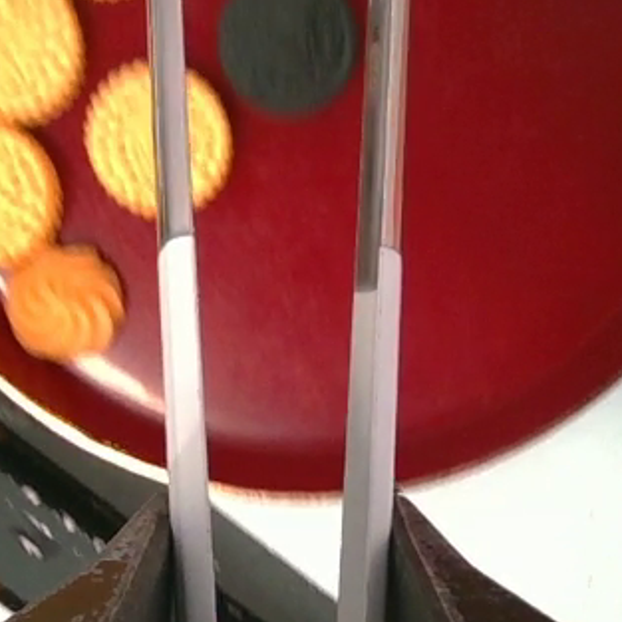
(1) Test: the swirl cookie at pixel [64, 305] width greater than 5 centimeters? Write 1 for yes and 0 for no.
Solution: 0
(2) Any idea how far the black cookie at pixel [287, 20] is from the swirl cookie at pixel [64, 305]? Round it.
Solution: The straight-line distance between the black cookie at pixel [287, 20] and the swirl cookie at pixel [64, 305] is 12 centimeters.
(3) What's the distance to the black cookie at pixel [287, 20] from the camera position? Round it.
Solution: The black cookie at pixel [287, 20] has a depth from the camera of 27 centimeters.
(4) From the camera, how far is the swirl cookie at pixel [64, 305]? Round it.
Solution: From the lens, the swirl cookie at pixel [64, 305] is about 30 centimeters away.
